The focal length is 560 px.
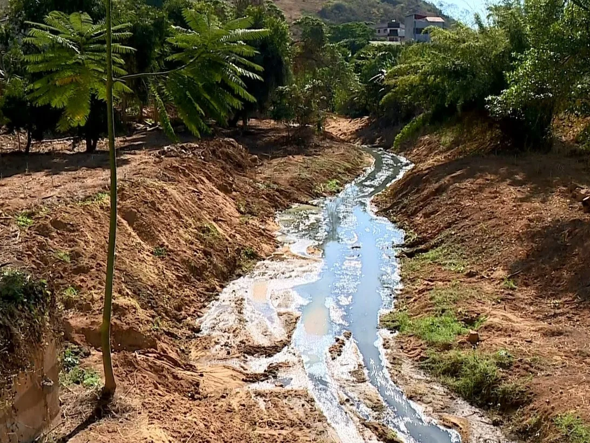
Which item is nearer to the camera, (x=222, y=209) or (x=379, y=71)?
(x=222, y=209)

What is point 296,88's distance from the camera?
3518cm

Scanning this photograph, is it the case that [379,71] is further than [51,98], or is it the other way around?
[379,71]

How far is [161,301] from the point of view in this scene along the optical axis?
1298 cm

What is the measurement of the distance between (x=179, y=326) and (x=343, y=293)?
463 centimetres

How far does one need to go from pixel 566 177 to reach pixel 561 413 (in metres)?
13.0

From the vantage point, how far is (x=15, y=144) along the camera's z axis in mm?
25194

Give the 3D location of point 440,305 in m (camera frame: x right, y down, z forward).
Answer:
(3.43, 1.98, 13.16)

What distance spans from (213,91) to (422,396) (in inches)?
258

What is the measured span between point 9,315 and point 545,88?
15097 mm

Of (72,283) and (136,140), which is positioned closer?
(72,283)

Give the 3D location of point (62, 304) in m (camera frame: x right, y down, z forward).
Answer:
(-4.33, 1.54, 10.70)

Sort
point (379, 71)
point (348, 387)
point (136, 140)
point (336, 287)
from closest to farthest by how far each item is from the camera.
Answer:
point (348, 387)
point (336, 287)
point (136, 140)
point (379, 71)

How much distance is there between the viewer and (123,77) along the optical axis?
22.6 feet

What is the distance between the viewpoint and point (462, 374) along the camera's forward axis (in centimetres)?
1043

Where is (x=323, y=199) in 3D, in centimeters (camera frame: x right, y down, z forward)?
(138, -103, 2670)

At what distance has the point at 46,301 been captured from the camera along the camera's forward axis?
23.0 ft

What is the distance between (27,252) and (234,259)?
22.0ft

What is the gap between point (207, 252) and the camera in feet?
53.7

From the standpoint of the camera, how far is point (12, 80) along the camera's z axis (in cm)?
1972

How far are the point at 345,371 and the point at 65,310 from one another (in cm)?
548

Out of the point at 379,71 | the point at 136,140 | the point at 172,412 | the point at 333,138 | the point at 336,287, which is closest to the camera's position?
the point at 172,412

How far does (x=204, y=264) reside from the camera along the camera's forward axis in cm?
1568
